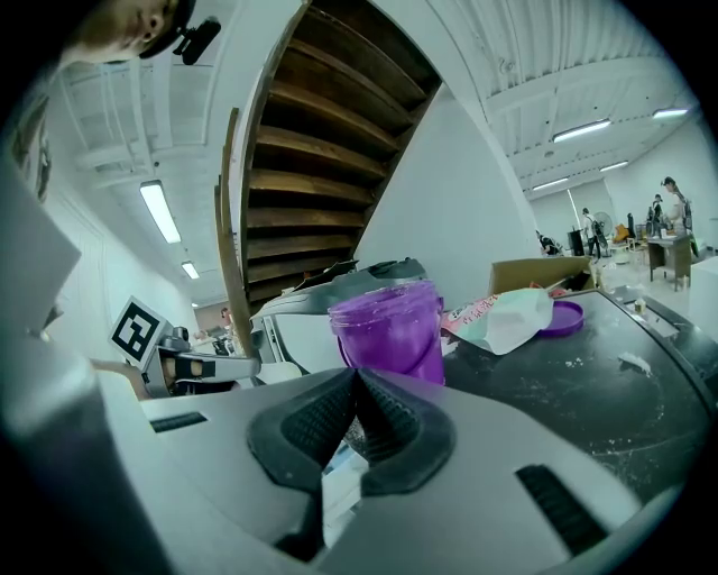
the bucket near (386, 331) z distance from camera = 0.186 m
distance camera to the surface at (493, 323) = 0.250 m
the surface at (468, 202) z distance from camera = 1.118 m
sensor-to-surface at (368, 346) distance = 0.197 m
